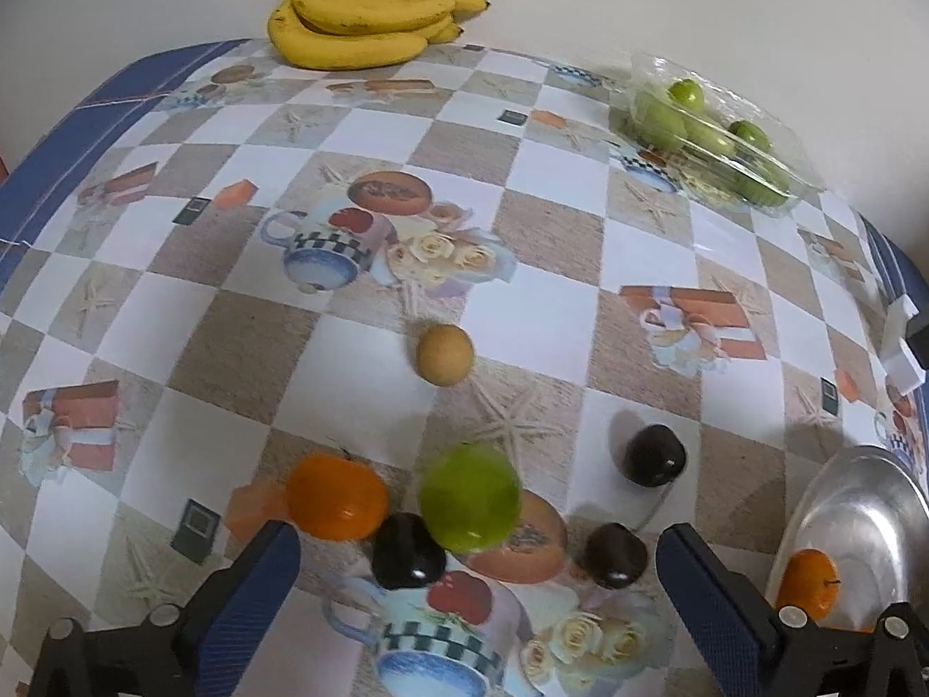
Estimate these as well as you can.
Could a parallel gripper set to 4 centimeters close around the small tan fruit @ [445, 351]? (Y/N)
Y
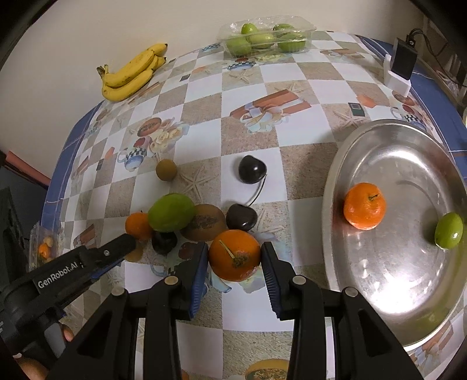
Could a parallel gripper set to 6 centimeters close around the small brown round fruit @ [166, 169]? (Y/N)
Y
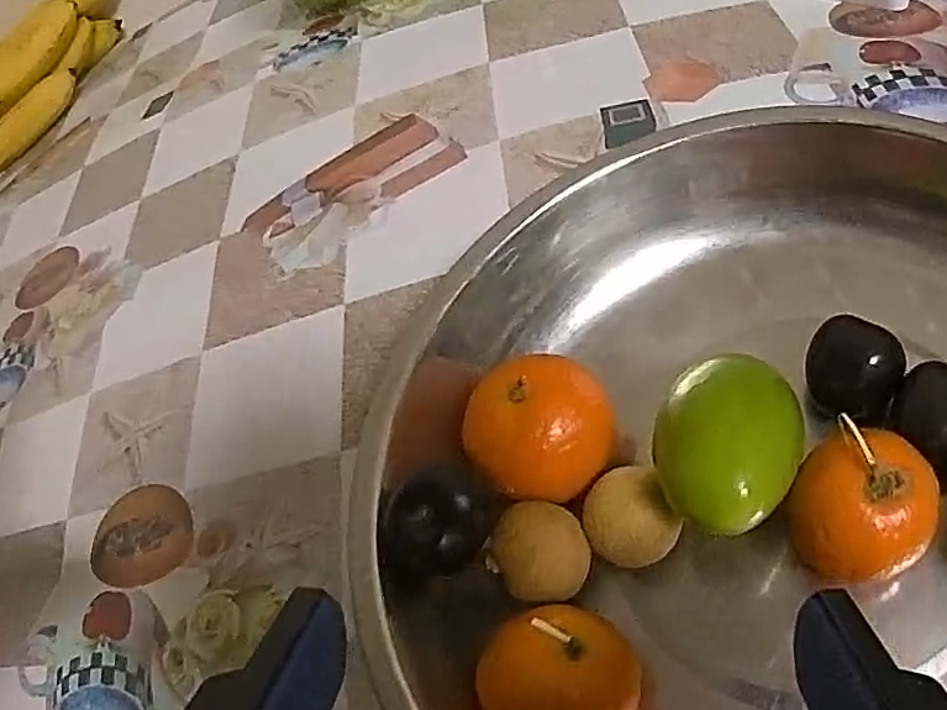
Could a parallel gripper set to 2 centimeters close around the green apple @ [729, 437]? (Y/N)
N
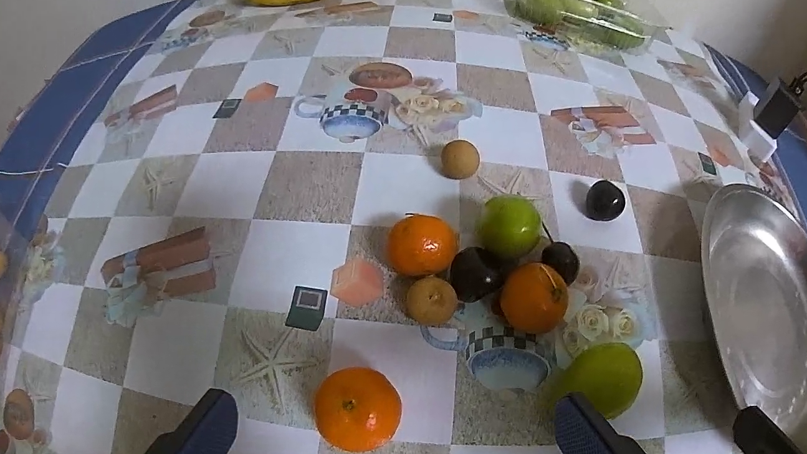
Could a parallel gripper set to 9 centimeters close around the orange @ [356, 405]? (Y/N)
Y
